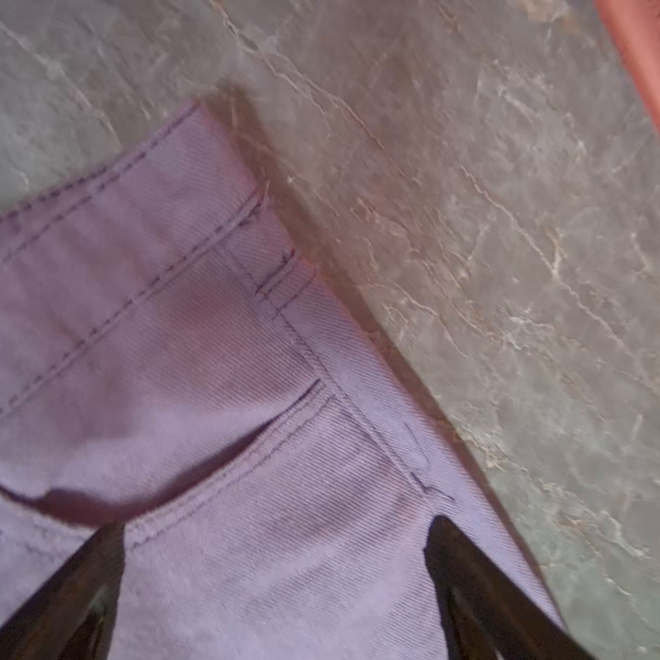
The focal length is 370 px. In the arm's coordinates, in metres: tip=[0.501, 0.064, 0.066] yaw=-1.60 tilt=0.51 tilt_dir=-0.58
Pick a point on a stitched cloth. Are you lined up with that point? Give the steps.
Stitched cloth: at (116, 361)
Where the gripper would land: (240, 462)
Offset right in the picture ≈ -0.043 m
Offset up in the picture ≈ 0.039 m
Picture right, in the arm's axes = (cos(yaw), sin(yaw)) = (cos(-1.60), sin(-1.60)) = (-0.029, -1.000)
Picture up, in the arm's axes = (-sin(yaw), cos(yaw)) = (1.000, -0.029)
Move = offset right * picture right + offset up * picture up = -0.043 * (-0.029, -1.000) + 0.039 * (1.000, -0.029) = (0.040, 0.042) m
Goal = tip + move = (0.501, 0.064) + (0.040, 0.042) = (0.541, 0.106) m
Length of the move = sqrt(0.040^2 + 0.042^2) = 0.058 m
Lined up (within 0.02 m)? 0.058 >= 0.02, so no
